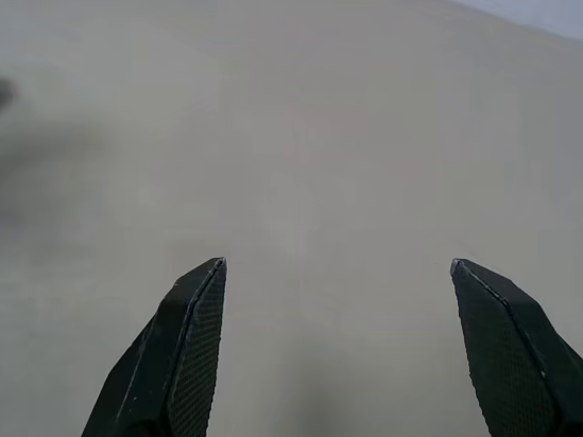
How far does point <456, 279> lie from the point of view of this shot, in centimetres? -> Its depth is about 10.3 cm.
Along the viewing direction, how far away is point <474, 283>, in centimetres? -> Approximately 9.1 cm.
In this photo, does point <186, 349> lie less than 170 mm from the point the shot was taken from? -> yes
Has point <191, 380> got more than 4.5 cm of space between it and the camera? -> yes
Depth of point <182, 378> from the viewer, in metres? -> I'd say 0.068 m.
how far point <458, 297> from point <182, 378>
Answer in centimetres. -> They're about 6.7 cm apart.
